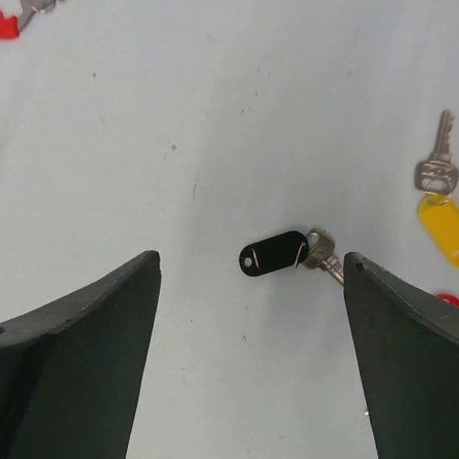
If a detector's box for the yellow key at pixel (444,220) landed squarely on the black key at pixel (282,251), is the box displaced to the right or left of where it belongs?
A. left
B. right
A
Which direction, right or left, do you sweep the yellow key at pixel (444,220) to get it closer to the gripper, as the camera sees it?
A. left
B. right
A
